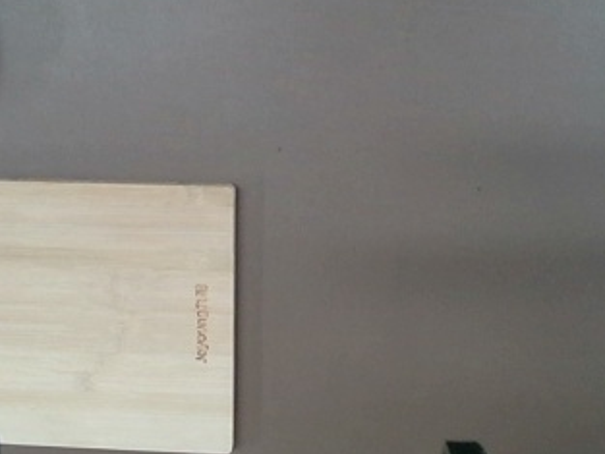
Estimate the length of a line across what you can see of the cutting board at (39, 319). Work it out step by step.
Physical span ≈ 23.8 cm
Edges: (37, 445), (43, 182)
Span in the image = √((43 - 37)² + (445 - 182)²) = 263 px
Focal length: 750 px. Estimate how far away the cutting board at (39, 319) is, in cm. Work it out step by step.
Distance from the camera = focal length × physical span / span in the image = 750 × 23.8 / 263 = 67.9 cm
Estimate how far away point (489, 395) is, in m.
0.650
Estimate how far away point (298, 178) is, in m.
0.624
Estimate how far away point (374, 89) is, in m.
0.609
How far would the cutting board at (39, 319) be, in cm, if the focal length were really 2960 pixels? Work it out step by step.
Distance from the camera = focal length × physical span / span in the image = 2960 × 23.8 / 263 = 267.9 cm
